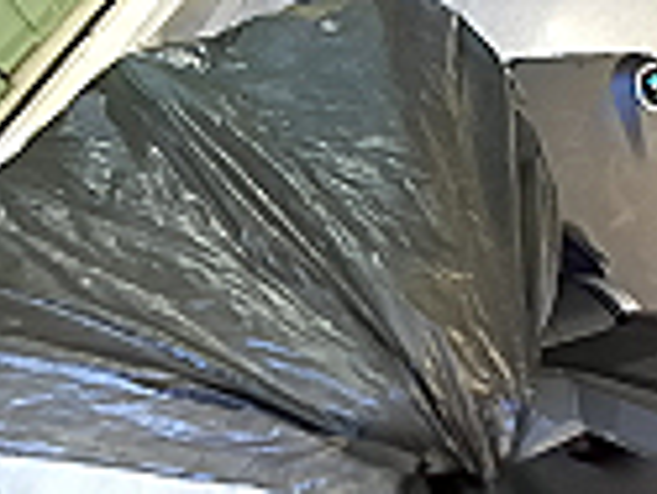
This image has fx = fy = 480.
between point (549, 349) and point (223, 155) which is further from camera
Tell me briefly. Point (549, 349) is the farther one.
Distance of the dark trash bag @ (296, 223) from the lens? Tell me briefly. It's about 15.1 centimeters away.
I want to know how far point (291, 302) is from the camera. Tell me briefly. Estimated at 14.1 centimeters.
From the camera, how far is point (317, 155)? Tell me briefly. I'd estimate 16.0 centimeters.
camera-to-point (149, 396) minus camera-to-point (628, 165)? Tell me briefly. -38.1 centimeters, approximately.
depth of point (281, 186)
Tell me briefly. I'd say 15.8 centimeters.
